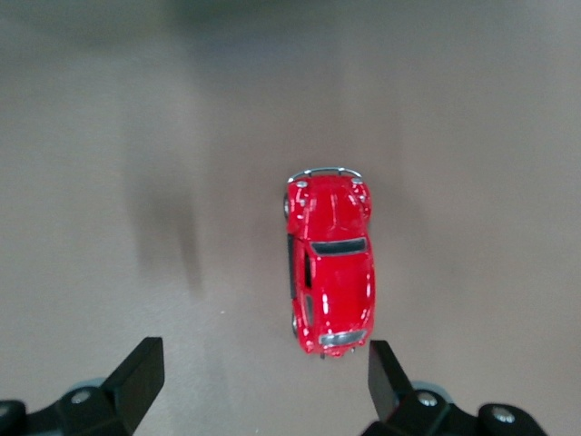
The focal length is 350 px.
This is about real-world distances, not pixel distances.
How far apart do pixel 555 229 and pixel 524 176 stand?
0.134ft

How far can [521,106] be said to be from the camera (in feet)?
0.693

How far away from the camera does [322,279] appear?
0.516ft

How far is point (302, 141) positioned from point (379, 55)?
0.066 metres

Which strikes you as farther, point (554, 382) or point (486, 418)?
point (554, 382)

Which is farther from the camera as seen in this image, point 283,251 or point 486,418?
point 283,251

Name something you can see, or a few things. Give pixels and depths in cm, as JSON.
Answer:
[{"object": "toy", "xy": [332, 277], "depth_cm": 15.7}]

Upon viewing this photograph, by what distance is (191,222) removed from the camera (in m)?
0.188

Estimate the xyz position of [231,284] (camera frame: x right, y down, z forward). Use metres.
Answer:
(-0.033, 0.036, 0.191)

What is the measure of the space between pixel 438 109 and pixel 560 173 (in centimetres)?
9.1

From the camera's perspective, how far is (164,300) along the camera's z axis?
0.613 ft

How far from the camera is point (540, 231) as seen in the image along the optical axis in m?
0.221

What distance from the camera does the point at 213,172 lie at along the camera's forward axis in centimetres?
18.9

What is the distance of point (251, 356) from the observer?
197 millimetres

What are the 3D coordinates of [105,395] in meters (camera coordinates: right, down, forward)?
(-0.059, 0.056, 0.110)

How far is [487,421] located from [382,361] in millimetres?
40

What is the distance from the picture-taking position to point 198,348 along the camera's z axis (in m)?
0.192

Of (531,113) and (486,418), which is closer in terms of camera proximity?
(486,418)
